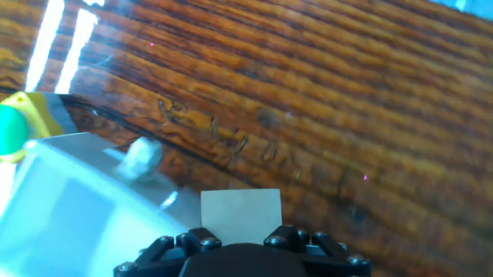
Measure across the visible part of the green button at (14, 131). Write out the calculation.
Real span ≈ 5.1 cm
Opposite edges: (14, 108), (14, 152)
Span in the image = 152 − 108 = 44 px
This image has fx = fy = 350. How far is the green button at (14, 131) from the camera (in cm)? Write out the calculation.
Depth = focal length × real span ÷ span in the image = 350 × 5.1 ÷ 44 = 40.6 cm
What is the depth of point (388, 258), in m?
0.463
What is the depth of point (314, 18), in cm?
45.2
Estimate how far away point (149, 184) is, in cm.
31.8
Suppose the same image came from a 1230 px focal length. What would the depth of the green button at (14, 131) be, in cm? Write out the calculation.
Depth = focal length × real span ÷ span in the image = 1230 × 5.1 ÷ 44 = 142.6 cm
